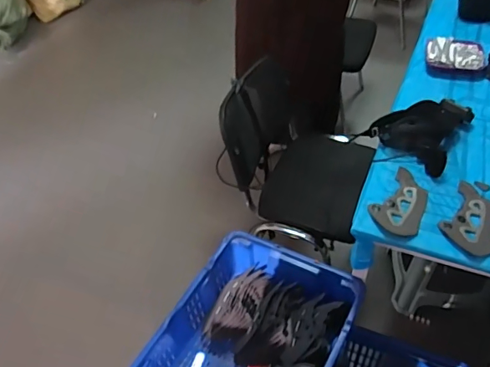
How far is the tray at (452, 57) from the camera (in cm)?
155.2
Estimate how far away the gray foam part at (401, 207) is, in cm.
116.2
